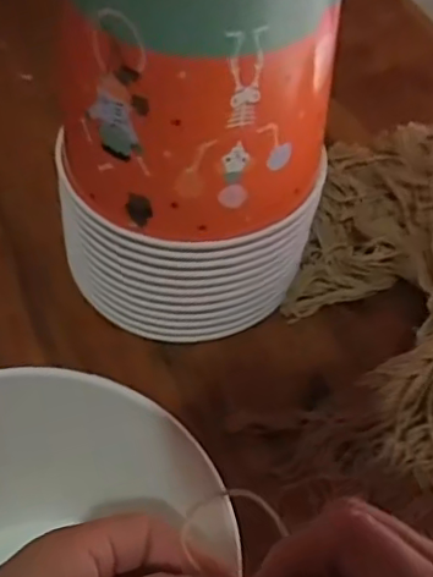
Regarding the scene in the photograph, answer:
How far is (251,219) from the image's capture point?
41.5cm

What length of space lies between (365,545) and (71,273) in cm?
33.2

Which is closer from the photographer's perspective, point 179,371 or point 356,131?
point 179,371

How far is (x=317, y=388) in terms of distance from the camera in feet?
1.51

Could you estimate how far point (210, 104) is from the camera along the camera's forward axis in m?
0.36

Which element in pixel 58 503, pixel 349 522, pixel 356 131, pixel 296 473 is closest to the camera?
pixel 349 522

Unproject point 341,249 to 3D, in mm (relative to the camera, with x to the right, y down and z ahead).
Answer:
(87, -25, 522)

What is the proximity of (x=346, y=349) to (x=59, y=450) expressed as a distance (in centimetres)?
20.7

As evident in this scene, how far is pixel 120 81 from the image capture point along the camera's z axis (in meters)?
0.36

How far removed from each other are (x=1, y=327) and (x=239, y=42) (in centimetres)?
24.2

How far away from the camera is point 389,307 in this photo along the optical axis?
51.9 cm

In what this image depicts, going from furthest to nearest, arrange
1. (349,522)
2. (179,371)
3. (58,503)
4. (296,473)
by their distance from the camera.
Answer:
(179,371) > (296,473) > (58,503) > (349,522)

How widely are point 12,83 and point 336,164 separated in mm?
276

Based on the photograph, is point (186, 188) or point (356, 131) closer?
point (186, 188)

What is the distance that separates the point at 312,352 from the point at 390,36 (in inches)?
14.14

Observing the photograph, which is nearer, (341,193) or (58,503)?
(58,503)

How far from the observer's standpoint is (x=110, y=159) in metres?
0.40

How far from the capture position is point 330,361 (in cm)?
47.5

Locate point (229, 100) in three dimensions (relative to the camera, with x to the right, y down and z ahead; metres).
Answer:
(0.005, -0.087, 0.358)

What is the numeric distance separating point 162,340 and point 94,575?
26.1cm

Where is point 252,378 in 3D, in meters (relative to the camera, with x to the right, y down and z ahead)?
(0.023, 0.058, 0.463)

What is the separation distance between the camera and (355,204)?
1.776 ft

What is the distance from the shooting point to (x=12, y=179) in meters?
0.55
